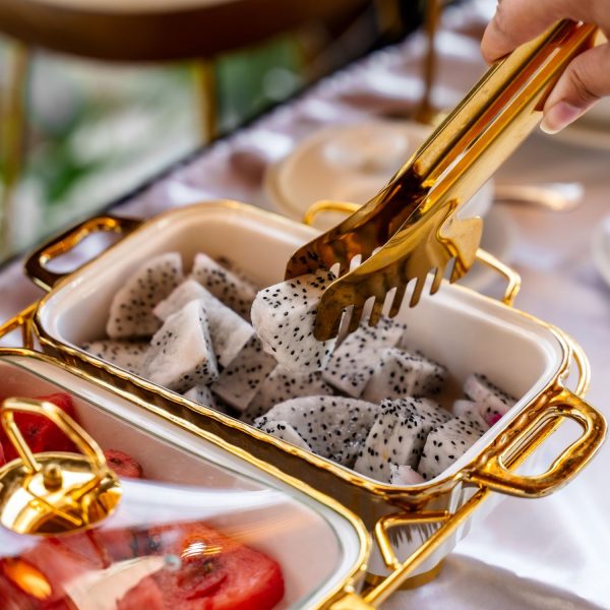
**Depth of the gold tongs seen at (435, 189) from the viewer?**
Close to 0.641 meters.

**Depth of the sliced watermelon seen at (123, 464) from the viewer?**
Close to 0.594 meters.

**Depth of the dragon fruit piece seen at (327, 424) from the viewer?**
Close to 0.666 meters.

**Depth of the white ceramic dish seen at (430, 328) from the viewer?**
Close to 0.729 meters.

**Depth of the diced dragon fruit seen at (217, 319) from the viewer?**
Close to 0.707 meters.

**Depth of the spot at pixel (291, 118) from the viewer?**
Close to 1.076 meters.

